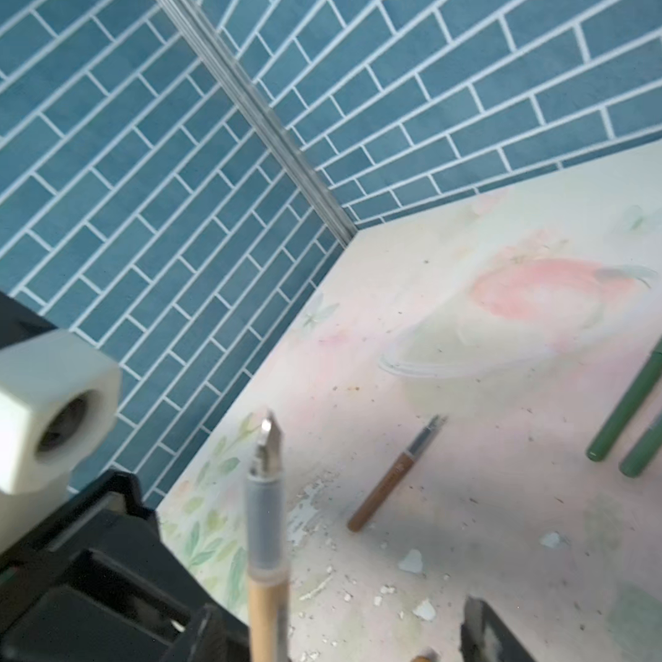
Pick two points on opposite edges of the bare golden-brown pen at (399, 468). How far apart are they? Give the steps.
Actual span ≈ 12.7 cm
Opposite edges: (351, 530), (441, 416)
Apparent span = √((441 - 351)² + (530 - 416)²) = 145 px
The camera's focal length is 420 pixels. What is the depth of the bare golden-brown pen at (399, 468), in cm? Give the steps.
Depth = focal length × actual span / apparent span = 420 × 12.7 / 145 = 36.8 cm
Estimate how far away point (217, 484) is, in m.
0.589
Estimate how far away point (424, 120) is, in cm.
57.3
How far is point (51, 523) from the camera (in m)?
0.137
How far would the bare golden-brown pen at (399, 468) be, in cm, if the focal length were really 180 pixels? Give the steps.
Depth = focal length × actual span / apparent span = 180 × 12.7 / 145 = 15.8 cm
